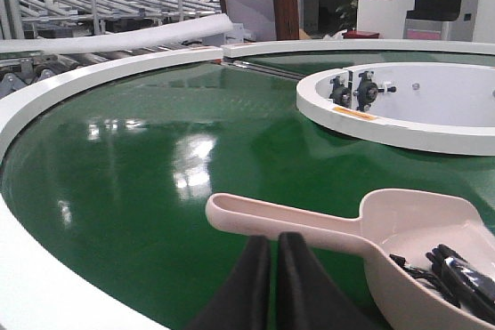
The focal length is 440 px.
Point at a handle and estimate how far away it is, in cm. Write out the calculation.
Pixel: (232, 213)
Edges: (206, 208), (364, 238)
Apparent size = sqrt((364 - 206)^2 + (238 - 208)^2) = 161 px
Physical size: about 11.6 cm
Distance from the camera = focal length * physical size / apparent size = 440 * 11.6 / 161 = 31.7 cm
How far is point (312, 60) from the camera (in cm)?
145.2
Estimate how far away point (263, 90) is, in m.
1.043
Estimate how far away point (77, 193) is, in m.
0.521
